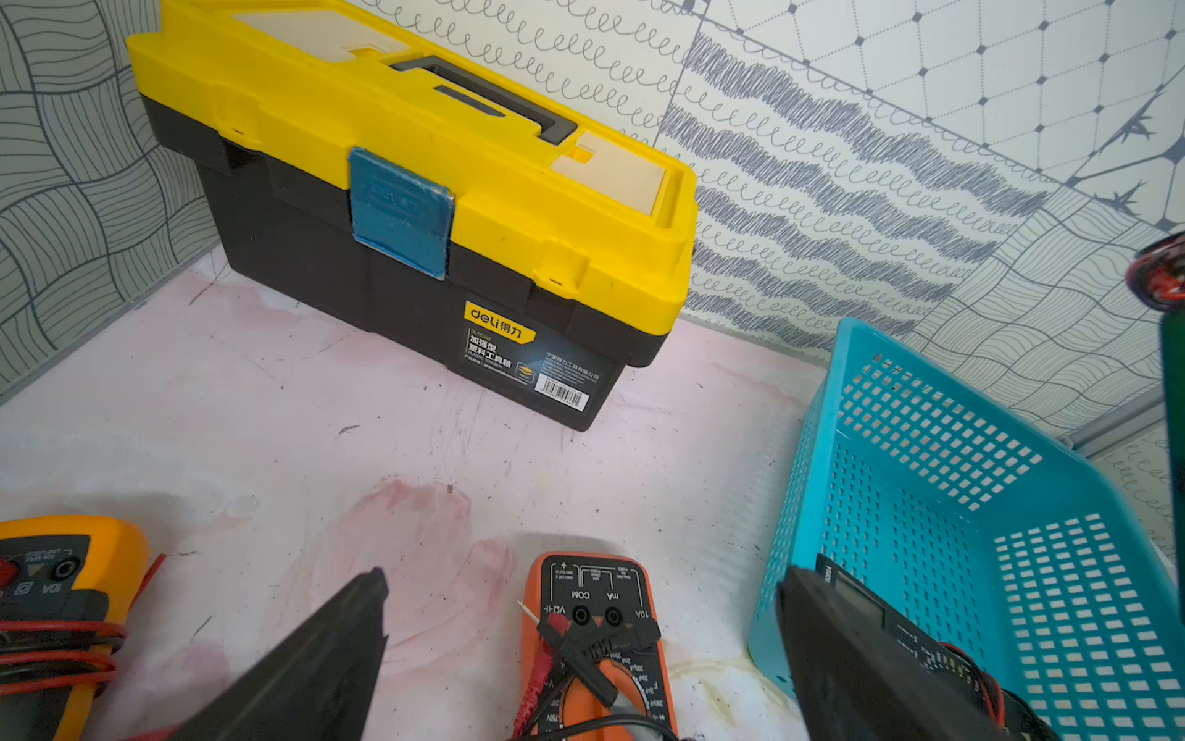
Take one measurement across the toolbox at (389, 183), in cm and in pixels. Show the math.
Actual span ≈ 34.4 cm
Endpoints: (131, 60), (675, 319)
Apparent span = √((675 − 131)² + (319 − 60)²) = 603 px
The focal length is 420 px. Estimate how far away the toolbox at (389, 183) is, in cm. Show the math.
Distance from the camera = focal length × actual span / apparent span = 420 × 34.4 / 603 = 24.0 cm
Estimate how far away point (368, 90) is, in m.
0.236
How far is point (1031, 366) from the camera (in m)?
0.584
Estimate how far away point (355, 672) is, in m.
0.083
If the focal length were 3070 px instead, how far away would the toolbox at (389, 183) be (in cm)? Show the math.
Distance from the camera = focal length × actual span / apparent span = 3070 × 34.4 / 603 = 175.1 cm
